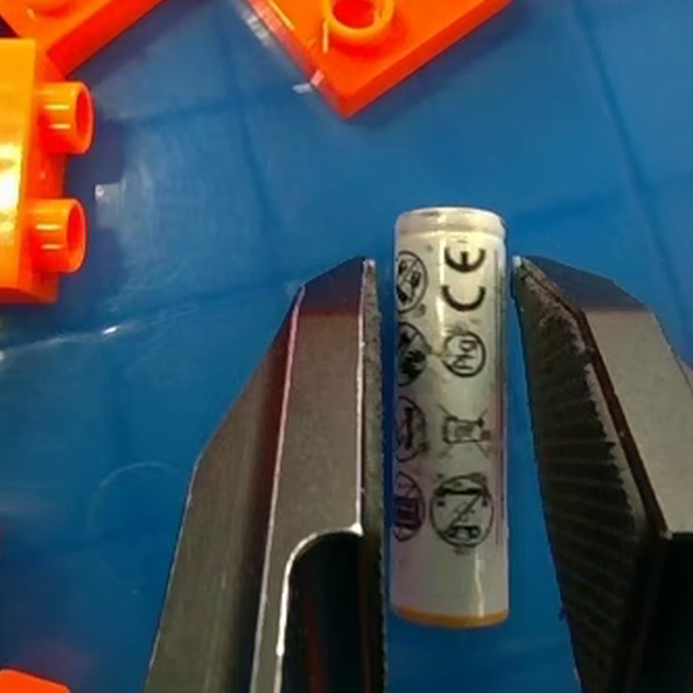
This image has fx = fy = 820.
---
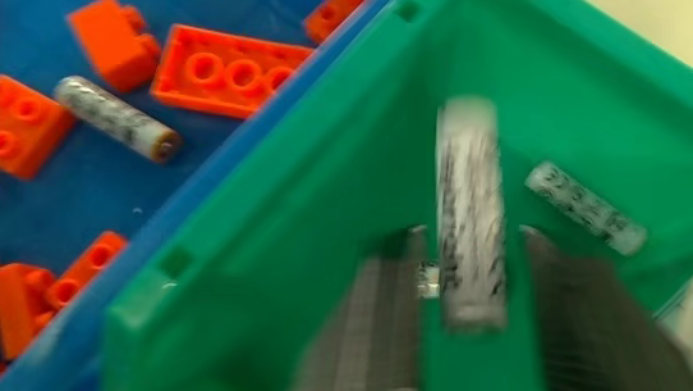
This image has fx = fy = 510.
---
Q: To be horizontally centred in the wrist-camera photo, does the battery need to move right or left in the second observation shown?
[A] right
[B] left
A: [A]
